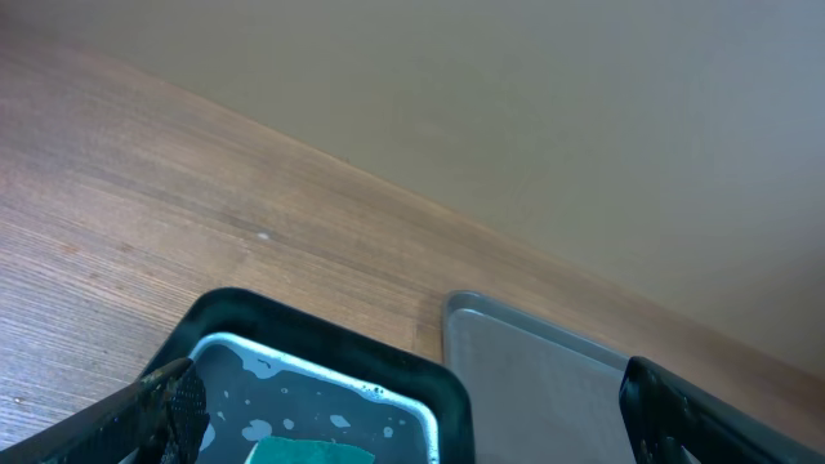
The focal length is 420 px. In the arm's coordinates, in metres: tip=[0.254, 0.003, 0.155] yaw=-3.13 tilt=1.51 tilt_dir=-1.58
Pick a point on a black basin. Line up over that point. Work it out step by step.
Black basin: at (322, 355)
Spot straight below the gripper: below the picture
Offset right in the picture ≈ 0.005 m
Offset up in the picture ≈ 0.140 m
Picture right, in the arm's axes = (cos(yaw), sin(yaw)) = (cos(-3.13), sin(-3.13)) = (-1.000, -0.012)
Picture up, in the arm's axes = (-sin(yaw), cos(yaw)) = (0.012, -1.000)
Move = offset right * picture right + offset up * picture up = 0.005 * (-1.000, -0.012) + 0.140 * (0.012, -1.000) = (-0.003, -0.140) m
New position = tip + move = (0.254, 0.003) + (-0.003, -0.140) = (0.251, -0.137) m
Length of the move = sqrt((-0.003)^2 + (-0.140)^2) = 0.140 m
Lined up already (within 0.02 m)? 0.140 >= 0.02, so no
